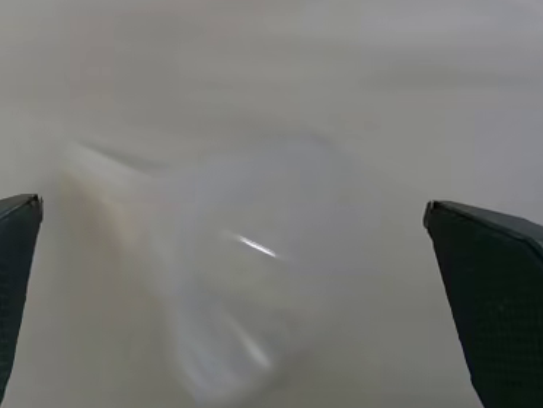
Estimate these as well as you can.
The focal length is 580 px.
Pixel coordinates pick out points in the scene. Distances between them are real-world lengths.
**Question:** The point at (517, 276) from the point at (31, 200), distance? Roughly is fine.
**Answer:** 7 centimeters

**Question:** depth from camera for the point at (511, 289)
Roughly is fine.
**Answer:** 8 centimeters

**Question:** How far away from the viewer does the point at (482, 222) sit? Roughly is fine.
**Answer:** 9 centimeters

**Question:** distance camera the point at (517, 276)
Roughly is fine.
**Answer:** 8 centimeters

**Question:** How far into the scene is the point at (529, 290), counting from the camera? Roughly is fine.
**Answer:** 8 centimeters

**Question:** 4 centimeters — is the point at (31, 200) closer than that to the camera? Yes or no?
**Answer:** no

